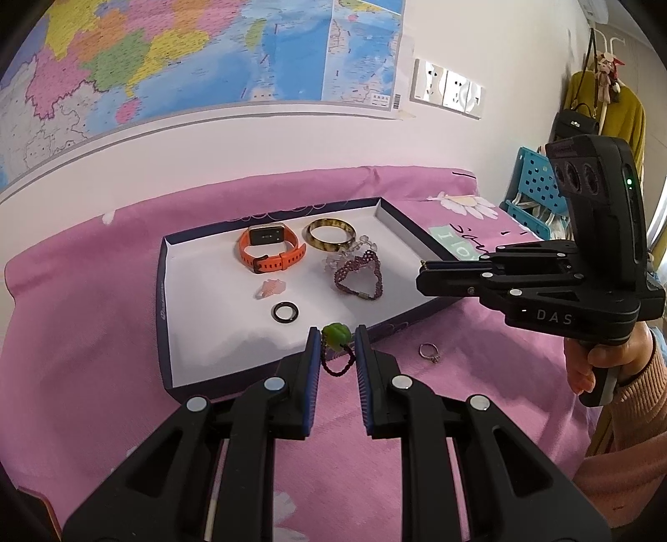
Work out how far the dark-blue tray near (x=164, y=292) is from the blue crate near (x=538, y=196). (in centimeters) 101.5 cm
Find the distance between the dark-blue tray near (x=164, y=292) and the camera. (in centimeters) 19.6 cm
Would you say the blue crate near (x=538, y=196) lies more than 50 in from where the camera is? no
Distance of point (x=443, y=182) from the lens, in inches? 20.9 in
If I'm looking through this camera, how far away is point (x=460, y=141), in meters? 0.510 m
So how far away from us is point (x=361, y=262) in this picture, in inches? 10.4 in
